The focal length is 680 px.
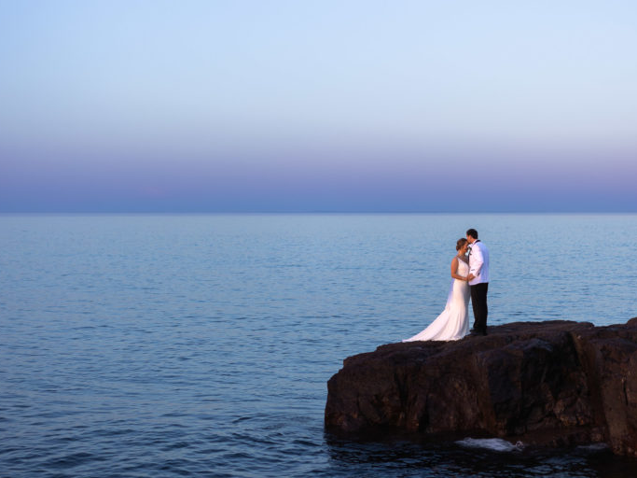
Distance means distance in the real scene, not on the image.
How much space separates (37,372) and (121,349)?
17.0ft

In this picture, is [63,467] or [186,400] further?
[186,400]

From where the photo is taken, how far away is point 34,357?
29.5 metres

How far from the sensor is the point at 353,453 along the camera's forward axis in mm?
17136

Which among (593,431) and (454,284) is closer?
(593,431)

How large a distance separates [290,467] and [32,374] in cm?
1415

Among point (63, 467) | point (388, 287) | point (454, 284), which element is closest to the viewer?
point (63, 467)

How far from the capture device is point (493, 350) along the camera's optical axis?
17057 millimetres

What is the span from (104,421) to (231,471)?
5862 millimetres

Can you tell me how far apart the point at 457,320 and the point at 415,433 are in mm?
3895

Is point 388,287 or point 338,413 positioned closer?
point 338,413

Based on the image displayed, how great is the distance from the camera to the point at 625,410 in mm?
15919

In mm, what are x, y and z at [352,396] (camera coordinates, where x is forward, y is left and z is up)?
(18558, -910, -4261)

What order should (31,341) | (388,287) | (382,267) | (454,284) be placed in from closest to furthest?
(454,284) → (31,341) → (388,287) → (382,267)

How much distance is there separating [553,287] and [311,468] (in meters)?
43.6

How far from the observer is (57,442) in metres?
18.5

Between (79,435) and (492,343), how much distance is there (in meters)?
11.6

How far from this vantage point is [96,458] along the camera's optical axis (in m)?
17.2

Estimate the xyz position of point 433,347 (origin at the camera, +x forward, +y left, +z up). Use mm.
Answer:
(19156, -3211, -3044)

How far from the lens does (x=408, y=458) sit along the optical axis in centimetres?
1646

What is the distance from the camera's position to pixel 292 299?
49540 mm

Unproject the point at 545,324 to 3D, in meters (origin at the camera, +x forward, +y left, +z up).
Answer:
(20.72, -6.87, -2.59)

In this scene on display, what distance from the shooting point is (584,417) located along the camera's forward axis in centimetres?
1714
